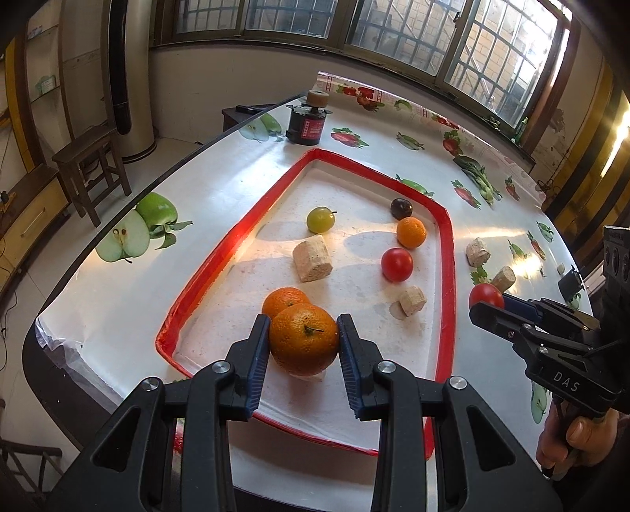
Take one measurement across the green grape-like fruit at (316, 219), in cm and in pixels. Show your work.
True size ≈ 2.8 cm
Endpoints: (306, 218), (335, 221)
Size in the image = √((335 − 306)² + (221 − 218)²) = 29 px
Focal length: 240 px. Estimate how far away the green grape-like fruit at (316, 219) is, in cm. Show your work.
Distance from the camera = focal length × true size ÷ size in the image = 240 × 2.8 ÷ 29 = 23.2 cm
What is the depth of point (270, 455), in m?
0.118
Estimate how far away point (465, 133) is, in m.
0.499
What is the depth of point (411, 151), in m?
0.463
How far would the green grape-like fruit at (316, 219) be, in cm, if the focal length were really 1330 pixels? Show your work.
Distance from the camera = focal length × true size ÷ size in the image = 1330 × 2.8 ÷ 29 = 128.4 cm
